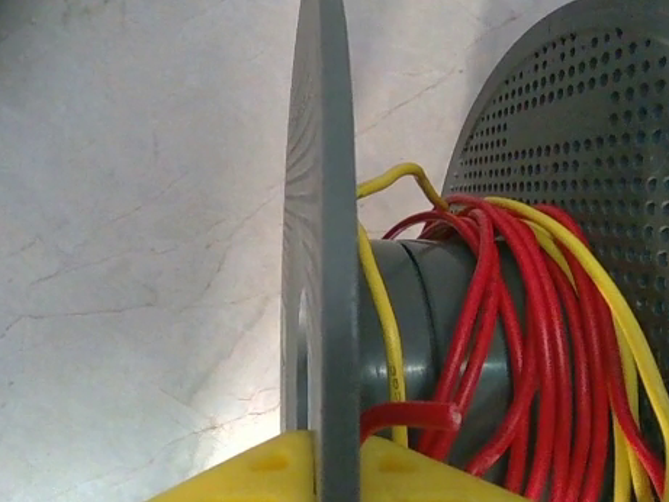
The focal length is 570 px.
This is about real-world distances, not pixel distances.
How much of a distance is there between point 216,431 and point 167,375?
0.037 m

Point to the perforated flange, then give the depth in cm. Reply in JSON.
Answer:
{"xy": [656, 192], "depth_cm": 11.6}

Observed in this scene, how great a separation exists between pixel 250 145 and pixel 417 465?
0.657ft

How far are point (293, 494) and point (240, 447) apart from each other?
22.3 cm

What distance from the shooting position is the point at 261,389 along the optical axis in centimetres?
27.6

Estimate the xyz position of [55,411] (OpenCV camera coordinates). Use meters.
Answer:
(-0.133, 0.077, 0.269)

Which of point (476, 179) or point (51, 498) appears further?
point (51, 498)

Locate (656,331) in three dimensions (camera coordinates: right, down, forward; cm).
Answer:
(6.6, 1.6, 11.6)

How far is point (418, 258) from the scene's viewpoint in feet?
0.455

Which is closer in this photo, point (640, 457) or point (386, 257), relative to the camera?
point (640, 457)

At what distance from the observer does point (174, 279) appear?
0.264m

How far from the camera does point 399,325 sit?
12.7 centimetres

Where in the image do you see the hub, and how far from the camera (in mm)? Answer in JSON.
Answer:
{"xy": [417, 286], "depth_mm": 133}

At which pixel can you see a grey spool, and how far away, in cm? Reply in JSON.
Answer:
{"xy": [438, 322], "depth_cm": 12.8}

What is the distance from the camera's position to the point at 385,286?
0.430 feet

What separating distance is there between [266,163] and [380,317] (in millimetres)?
153

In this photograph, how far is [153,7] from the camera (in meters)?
0.244

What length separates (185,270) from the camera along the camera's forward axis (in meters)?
0.263

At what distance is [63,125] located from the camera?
0.249 meters

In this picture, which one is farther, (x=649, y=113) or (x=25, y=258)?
(x=25, y=258)

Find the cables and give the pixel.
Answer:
(555, 337)
